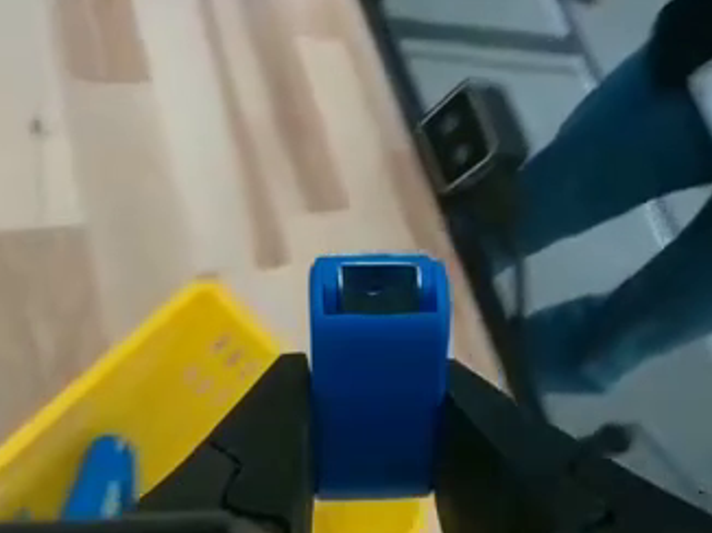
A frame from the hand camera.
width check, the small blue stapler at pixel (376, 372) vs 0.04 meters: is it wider No
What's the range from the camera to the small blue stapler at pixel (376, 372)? Around 9.0 centimeters
